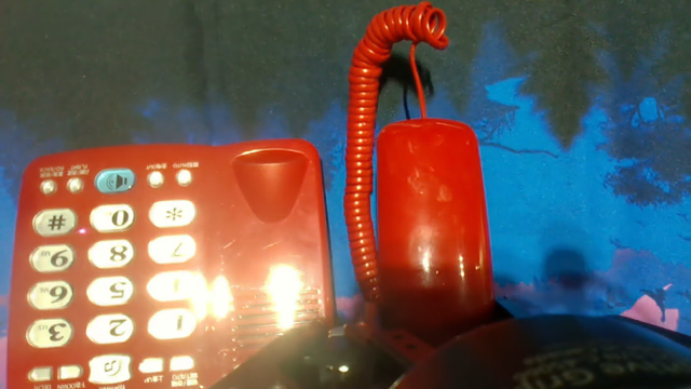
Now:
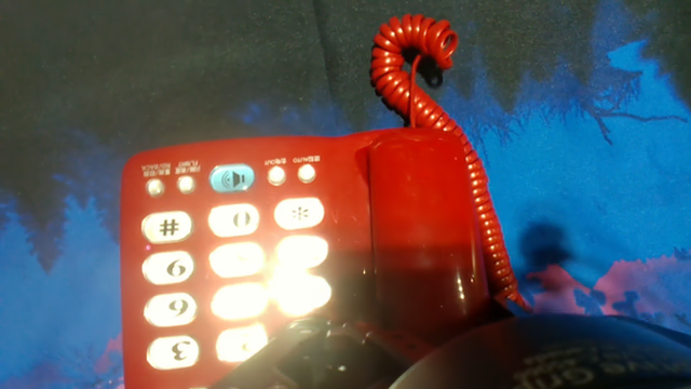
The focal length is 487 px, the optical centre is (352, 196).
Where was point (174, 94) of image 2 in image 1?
[80, 82]
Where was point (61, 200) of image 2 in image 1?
out of view
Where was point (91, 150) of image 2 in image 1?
[2, 125]
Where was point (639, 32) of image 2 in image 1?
[519, 70]
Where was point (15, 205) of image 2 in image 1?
out of view
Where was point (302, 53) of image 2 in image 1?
[200, 57]
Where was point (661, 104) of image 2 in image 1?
[533, 139]
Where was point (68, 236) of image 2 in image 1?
out of view
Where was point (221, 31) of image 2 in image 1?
[129, 31]
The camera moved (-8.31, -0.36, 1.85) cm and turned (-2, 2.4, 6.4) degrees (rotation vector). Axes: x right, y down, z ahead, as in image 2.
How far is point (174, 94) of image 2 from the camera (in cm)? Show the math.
Same point in image 1: (80, 82)
Lens distortion: small
Without the rotation = (80, 82) rotated by (2, -2.4, -6.4) degrees = (38, 94)
Shift in x = 38 − 174 = -136 px
Pixels from centre = 38 − 352 = -314 px
Depth = (focal length × move right − pixels from centre × move ahead) ÷ shift = (487 × (-8.31) − (-314) × 1.85) ÷ (-136) = (-4046.97 − (-580.9)) ÷ (-136) = -3466.07 ÷ (-136) = 25.5 cm
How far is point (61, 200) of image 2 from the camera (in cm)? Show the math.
Same point in image 1: out of view, so can't triangulate
Depth ≈ 25.6 cm
